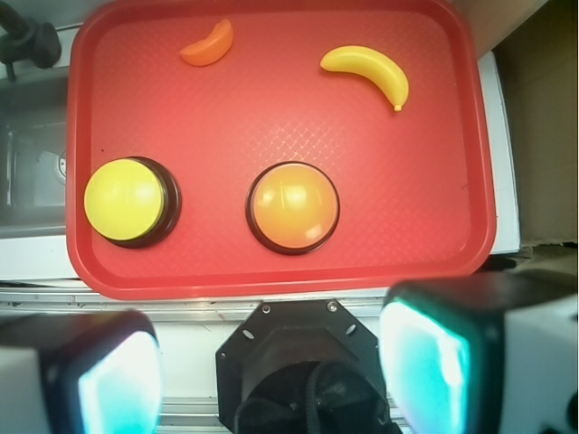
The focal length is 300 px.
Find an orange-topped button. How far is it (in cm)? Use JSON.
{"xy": [294, 207], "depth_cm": 27.9}
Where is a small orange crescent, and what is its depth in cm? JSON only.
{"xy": [209, 47], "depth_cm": 30.3}
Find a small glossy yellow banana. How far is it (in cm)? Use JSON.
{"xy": [369, 74], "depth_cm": 30.5}
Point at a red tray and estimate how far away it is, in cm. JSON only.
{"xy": [270, 118], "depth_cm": 31.6}
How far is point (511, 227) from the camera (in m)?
0.33
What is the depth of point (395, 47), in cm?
32.0
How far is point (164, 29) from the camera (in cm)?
31.8
